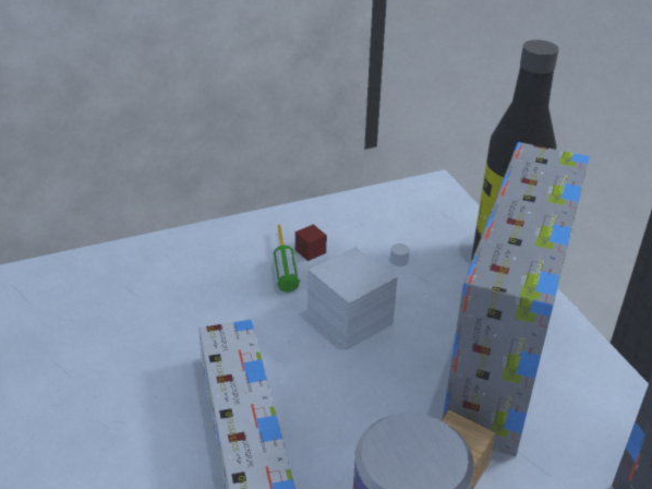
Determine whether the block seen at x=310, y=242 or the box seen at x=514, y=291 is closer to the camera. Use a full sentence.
The nearer to the camera, of the block seen at x=310, y=242 and the box seen at x=514, y=291, is the box.
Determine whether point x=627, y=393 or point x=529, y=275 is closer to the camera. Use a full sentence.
The nearer to the camera, of point x=627, y=393 and point x=529, y=275, is point x=529, y=275.
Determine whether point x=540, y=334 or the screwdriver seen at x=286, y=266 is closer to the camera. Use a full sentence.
The nearer to the camera, of point x=540, y=334 and the screwdriver seen at x=286, y=266, is point x=540, y=334.
